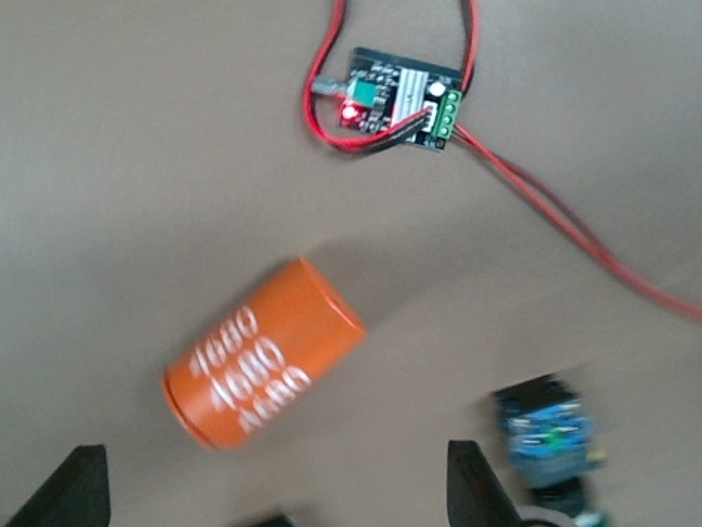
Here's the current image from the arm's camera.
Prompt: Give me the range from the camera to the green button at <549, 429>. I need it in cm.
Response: The green button at <549, 429> sits 27.3 cm from the camera.

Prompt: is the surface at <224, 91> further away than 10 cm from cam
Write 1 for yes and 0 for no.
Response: 1

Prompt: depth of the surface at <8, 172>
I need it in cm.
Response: The surface at <8, 172> sits 24.1 cm from the camera.

